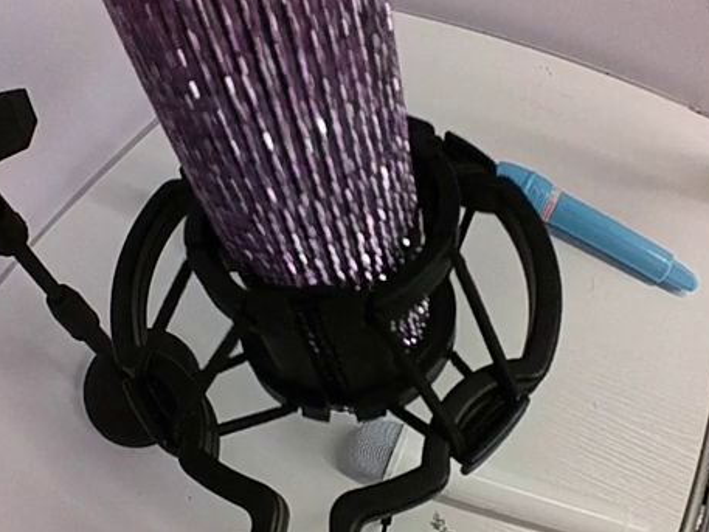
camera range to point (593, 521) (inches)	13
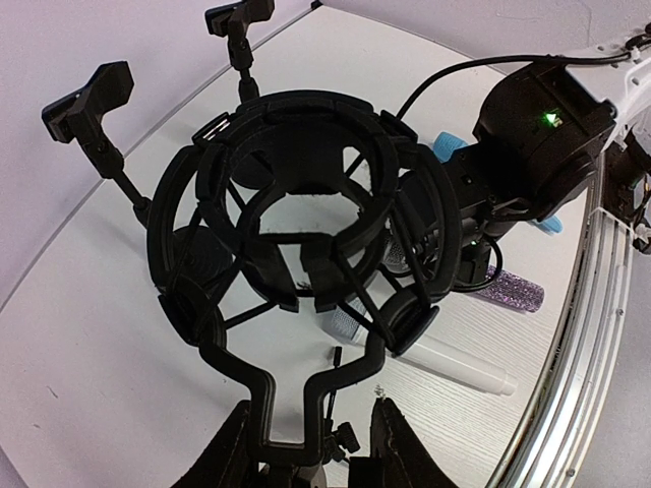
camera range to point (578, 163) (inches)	6
